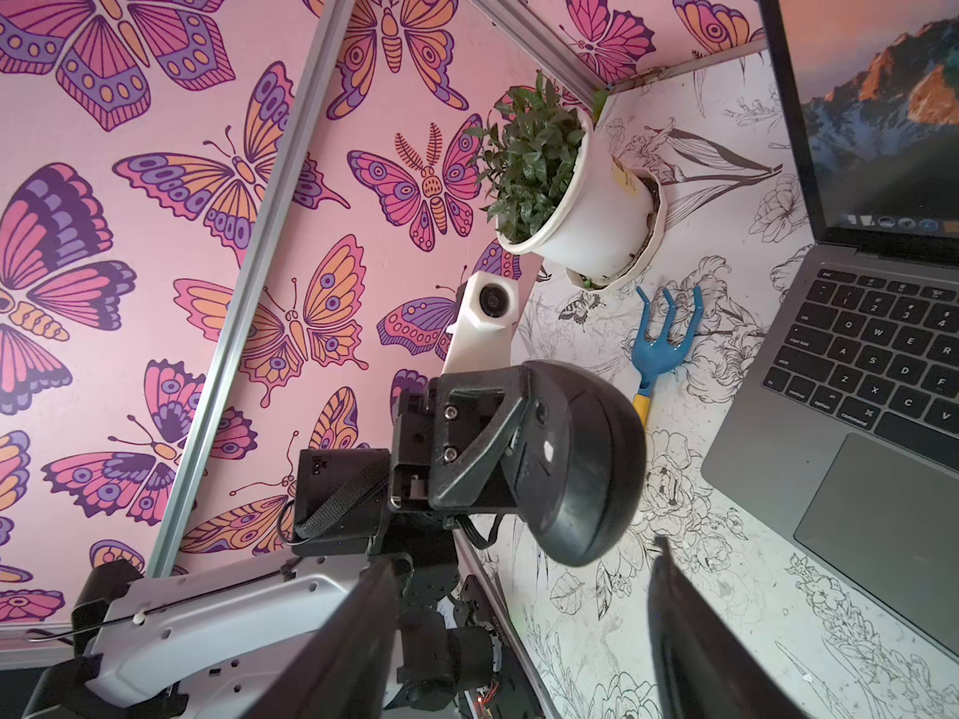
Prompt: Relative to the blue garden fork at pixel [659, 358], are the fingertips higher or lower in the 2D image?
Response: Lower.

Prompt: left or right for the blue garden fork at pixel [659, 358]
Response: Right.

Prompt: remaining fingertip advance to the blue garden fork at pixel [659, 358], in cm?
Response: About 33.1 cm.

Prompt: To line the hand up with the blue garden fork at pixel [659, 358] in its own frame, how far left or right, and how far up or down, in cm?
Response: 14.9 cm to the right, 11.4 cm down.

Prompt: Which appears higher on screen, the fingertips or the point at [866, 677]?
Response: The fingertips.

